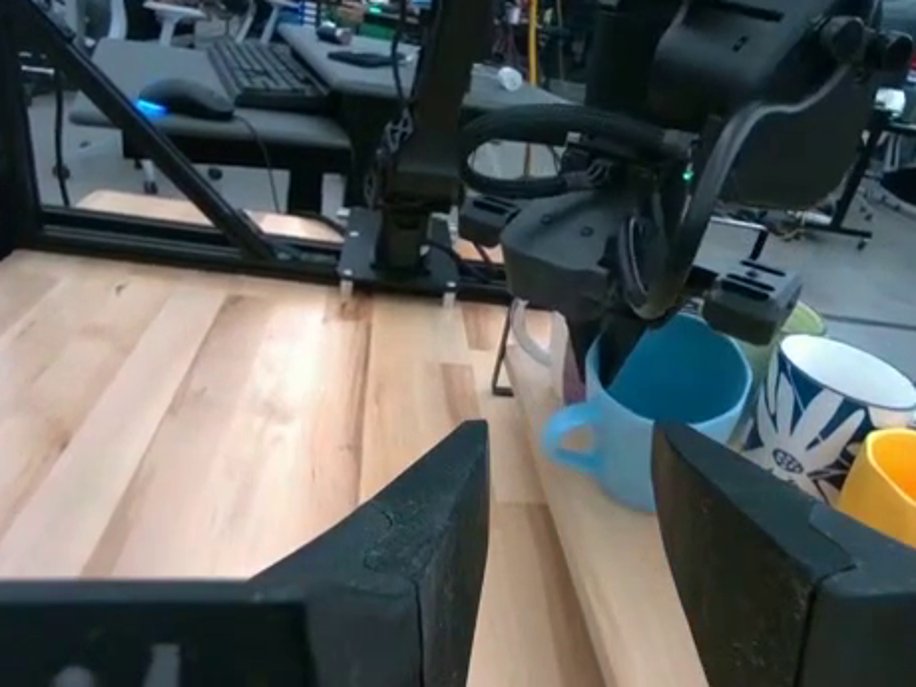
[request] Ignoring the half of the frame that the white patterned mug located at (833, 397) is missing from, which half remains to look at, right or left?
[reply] Right
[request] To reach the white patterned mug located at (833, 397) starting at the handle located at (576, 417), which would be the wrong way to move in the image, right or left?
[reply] Left
